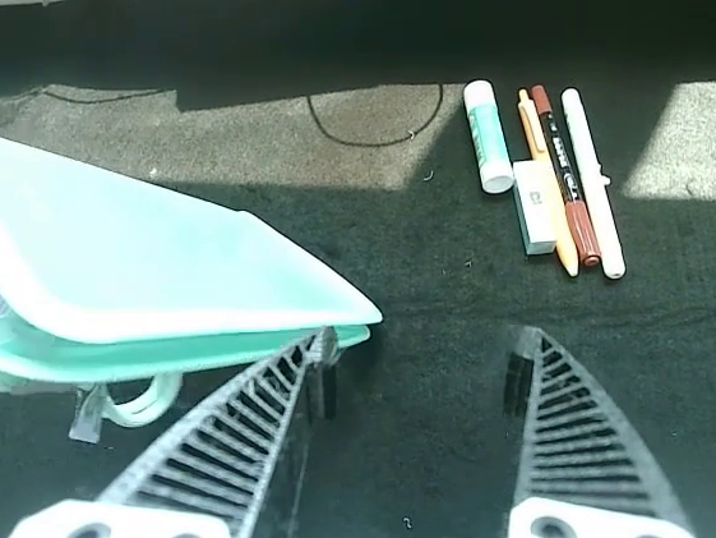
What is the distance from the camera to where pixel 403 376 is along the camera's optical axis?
32.8 centimetres

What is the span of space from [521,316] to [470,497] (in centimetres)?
10.3

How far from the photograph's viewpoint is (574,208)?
34.7 cm

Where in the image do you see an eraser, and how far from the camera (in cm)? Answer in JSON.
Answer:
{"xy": [537, 207], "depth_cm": 34.7}

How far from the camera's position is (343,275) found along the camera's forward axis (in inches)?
14.20

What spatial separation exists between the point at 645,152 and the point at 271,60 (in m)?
0.280

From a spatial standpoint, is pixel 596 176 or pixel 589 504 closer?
pixel 589 504

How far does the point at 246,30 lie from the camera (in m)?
0.474

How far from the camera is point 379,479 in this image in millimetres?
304

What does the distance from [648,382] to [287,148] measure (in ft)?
0.889

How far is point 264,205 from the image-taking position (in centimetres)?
39.3

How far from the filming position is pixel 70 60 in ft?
1.601

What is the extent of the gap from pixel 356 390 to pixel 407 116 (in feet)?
0.648

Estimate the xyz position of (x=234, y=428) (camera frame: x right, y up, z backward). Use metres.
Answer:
(-0.021, -0.027, -0.101)

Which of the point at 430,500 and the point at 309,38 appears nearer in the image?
the point at 430,500

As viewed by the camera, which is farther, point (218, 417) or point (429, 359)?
point (429, 359)

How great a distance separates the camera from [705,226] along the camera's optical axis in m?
0.343

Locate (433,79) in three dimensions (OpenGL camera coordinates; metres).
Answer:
(0.055, 0.138, -0.422)
